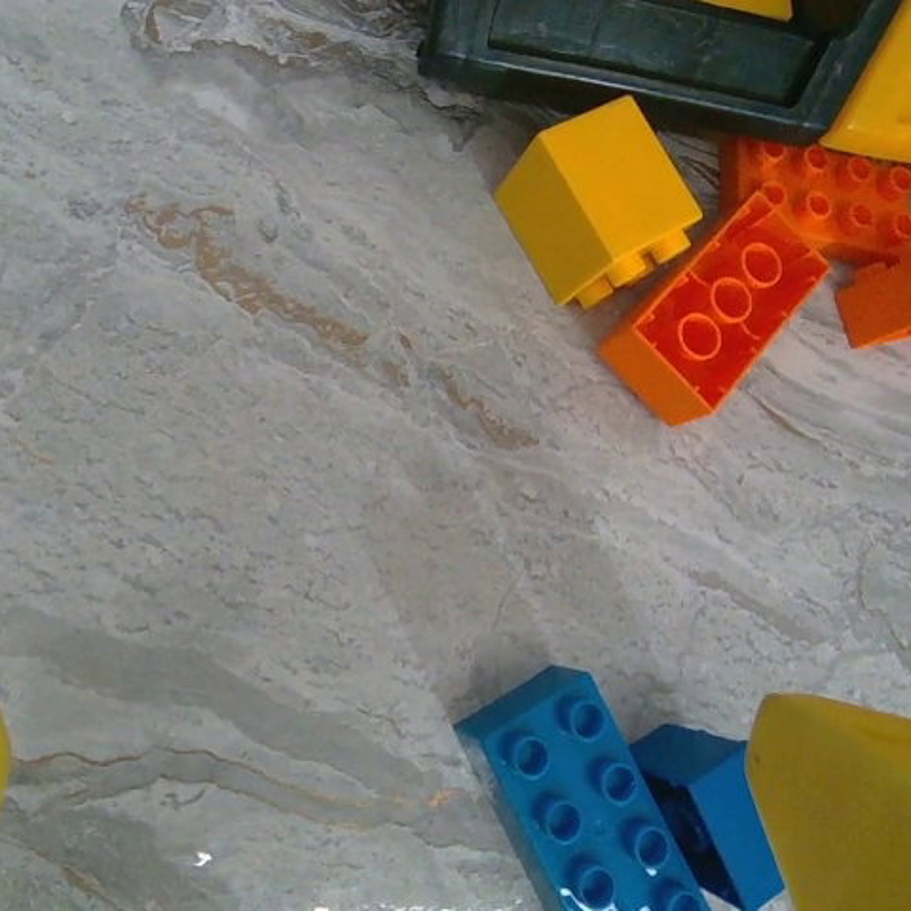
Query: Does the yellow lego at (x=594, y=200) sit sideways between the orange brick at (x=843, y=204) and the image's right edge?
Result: no
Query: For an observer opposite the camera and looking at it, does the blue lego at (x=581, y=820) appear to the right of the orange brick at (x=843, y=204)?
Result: yes
